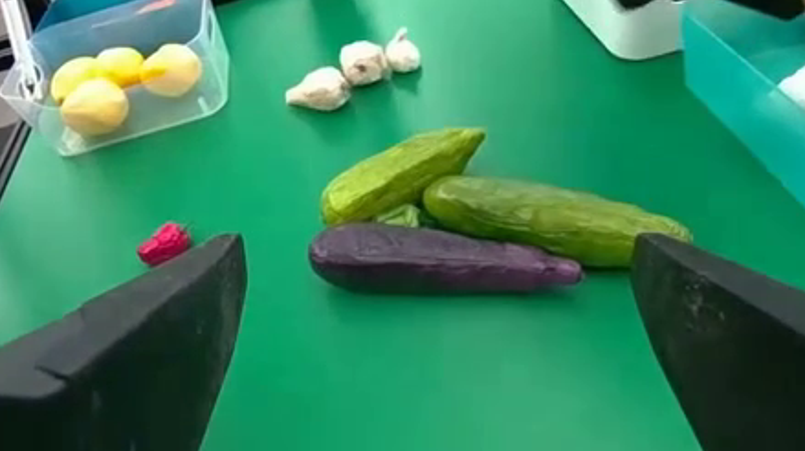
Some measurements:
Query: After turning the image a quarter turn clockwise, would the cucumber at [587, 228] sit below or above the purple eggplant?
Result: below
Query: Which way, left or right, should you tell someone standing in front of the camera and facing it to turn so the cucumber is straight ahead?
Result: left
